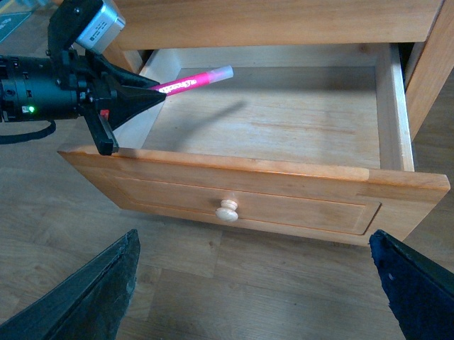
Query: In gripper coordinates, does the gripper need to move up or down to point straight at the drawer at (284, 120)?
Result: Down.
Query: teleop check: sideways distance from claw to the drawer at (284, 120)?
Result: Right by 7.3 centimetres.
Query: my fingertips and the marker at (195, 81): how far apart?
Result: 26.7 centimetres.
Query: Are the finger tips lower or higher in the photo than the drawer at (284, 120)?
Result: Lower.
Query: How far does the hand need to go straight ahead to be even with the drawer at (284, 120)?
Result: 31.7 centimetres.
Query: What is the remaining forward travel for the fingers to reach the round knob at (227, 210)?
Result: 16.2 centimetres.
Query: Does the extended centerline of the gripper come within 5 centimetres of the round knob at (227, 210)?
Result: No.
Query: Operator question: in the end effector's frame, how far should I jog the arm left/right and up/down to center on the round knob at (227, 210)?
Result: Left by 0.9 centimetres, down by 11.2 centimetres.
